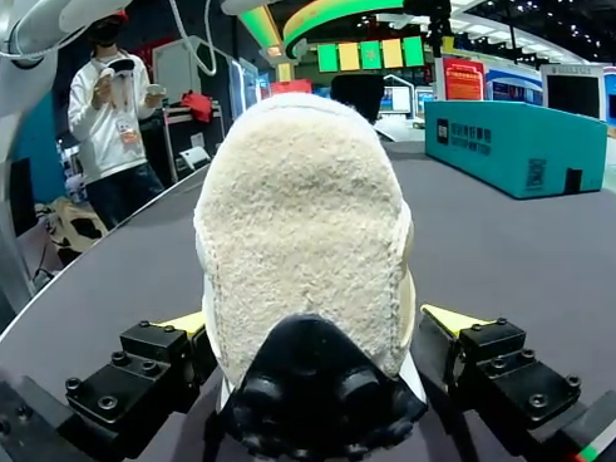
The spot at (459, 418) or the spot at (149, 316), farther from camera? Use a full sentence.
Of the spot at (459, 418) and the spot at (149, 316), the more remote from the camera is the spot at (149, 316).
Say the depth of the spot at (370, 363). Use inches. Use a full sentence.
The range from the camera to the spot at (370, 363) is 2.1 inches.
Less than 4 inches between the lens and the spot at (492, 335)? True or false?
True
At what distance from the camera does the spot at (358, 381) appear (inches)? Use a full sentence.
From the lens, the spot at (358, 381) is about 2.0 inches away.
